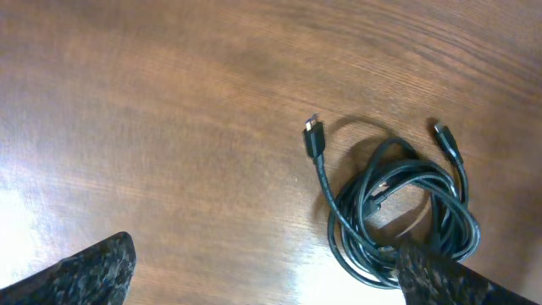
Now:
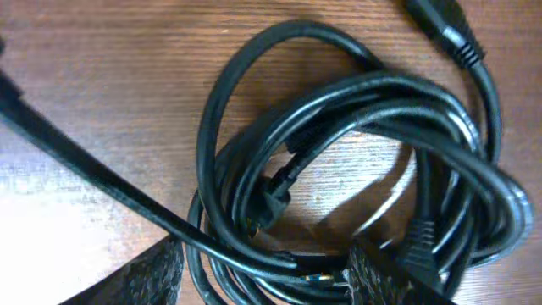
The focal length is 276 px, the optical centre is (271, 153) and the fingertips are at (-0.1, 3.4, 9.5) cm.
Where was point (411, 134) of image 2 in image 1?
[433, 187]
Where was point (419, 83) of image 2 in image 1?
[438, 167]
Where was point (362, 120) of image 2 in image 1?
[417, 178]
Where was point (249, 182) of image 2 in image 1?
[368, 194]
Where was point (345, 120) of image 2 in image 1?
[410, 177]
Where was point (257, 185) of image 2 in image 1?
[368, 197]
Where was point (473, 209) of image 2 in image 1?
[455, 231]
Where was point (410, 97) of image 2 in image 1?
[434, 172]
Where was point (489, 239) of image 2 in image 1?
[461, 247]
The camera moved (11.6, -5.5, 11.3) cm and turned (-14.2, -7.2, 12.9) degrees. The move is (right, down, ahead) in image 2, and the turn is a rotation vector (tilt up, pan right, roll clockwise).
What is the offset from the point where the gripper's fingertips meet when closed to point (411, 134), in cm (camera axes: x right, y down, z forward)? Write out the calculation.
Same point in image 1: (433, 187)
Lens distortion: small
Corrected for the turn = (433, 187) rotated by (14.2, 7.2, -12.9) degrees = (483, 73)
Shift in x = 483 − 411 = 72 px
Pixels from centre = 483 − 271 = 212 px
Depth = (focal length × move right − pixels from centre × move ahead) / shift = (276 × 11.6 − 212 × 11.3) / 72 = (3201.6 − 2395.6) / 72 = 806 / 72 = 11.2 cm
Right of the camera = (x − centre x) × depth / focal length = (411 − 271) × 11.2 / 276 = 5.7 cm
Down from the camera = (y − centre y) × depth / focal length = (134 − 153) × 11.2 / 276 = -0.8 cm
Offset = (right, down, depth) − fingertips = (5.7, -0.8, 11.2) − (-0.1, 3.4, 9.5) = (5.8, -4.2, 1.7) cm
Between the fingers? no
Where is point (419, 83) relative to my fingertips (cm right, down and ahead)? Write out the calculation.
Same point in image 1: (438, 167)
Lens distortion: small
Corrected for the turn = (438, 167) rotated by (14.2, 7.2, -12.9) degrees = (488, 49)
Shift in x = 488 − 419 = 69 px
Pixels from centre = 488 − 271 = 217 px
Depth = (focal length × move right − pixels from centre × move ahead) / shift = (276 × 11.6 − 217 × 11.3) / 69 = (3201.6 − 2452.1) / 69 = 749.5 / 69 = 10.9 cm
Right of the camera = (x − centre x) × depth / focal length = (419 − 271) × 10.9 / 276 = 5.8 cm
Down from the camera = (y − centre y) × depth / focal length = (83 − 153) × 10.9 / 276 = -2.8 cm
Offset = (right, down, depth) − fingertips = (5.8, -2.8, 10.9) − (-0.1, 3.4, 9.5) = (5.9, -6.2, 1.4) cm
Between the fingers? no
